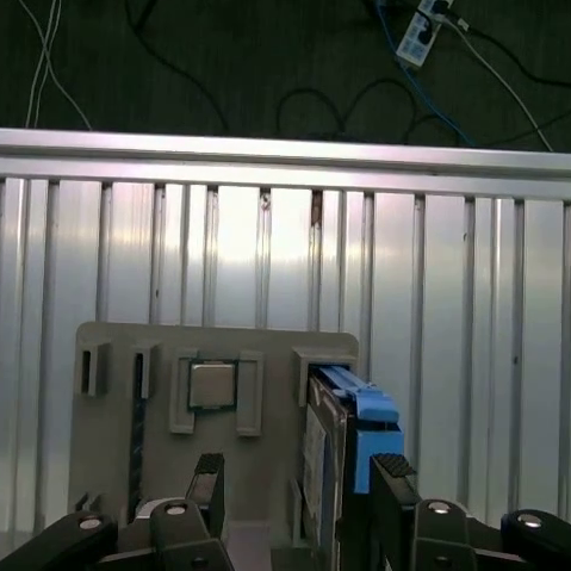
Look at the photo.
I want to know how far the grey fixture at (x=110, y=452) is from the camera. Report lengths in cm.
I'd estimate 34.1 centimeters.
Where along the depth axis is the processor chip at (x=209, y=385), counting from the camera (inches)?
The camera is 13.3 inches from the processor chip at (x=209, y=385).
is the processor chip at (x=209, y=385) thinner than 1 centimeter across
no
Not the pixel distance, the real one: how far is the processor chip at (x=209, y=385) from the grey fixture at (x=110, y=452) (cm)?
Best guess: 8.8 centimeters.
